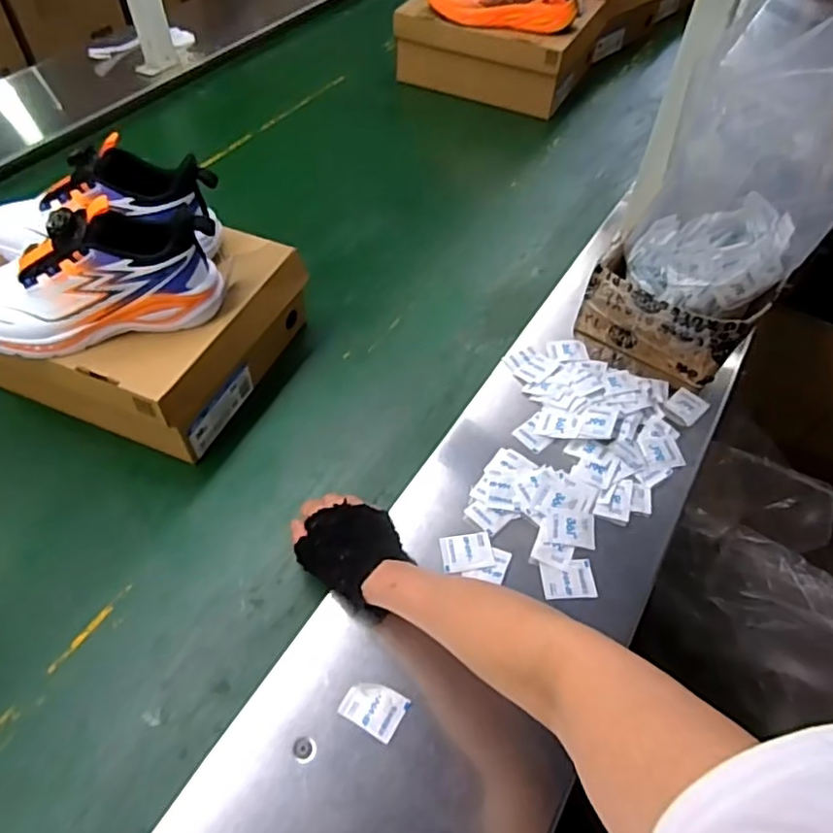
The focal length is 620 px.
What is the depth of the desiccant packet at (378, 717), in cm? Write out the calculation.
Endpoints: (347, 692), (399, 724)
Physical span ~ 4.7 cm
Span in pixels = sqrt((399 - 347)**2 + (724 - 692)**2) = 61 px
Depth = focal length * physical span / span in pixels = 620 * 4.7 / 61 = 47.8 cm
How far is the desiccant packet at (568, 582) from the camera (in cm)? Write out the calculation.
Endpoints: (541, 579), (594, 579)
Physical span ~ 4.7 cm
Span in pixels = 594 - 541 = 53 px
Depth = focal length * physical span / span in pixels = 620 * 4.7 / 53 = 55.0 cm
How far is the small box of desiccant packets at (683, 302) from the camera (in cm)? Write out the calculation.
Endpoints: (756, 193), (631, 361)
Physical span ~ 23.6 cm
Span in pixels = sqrt((756 - 631)**2 + (361 - 193)**2) = 209 px
Depth = focal length * physical span / span in pixels = 620 * 23.6 / 209 = 70.0 cm
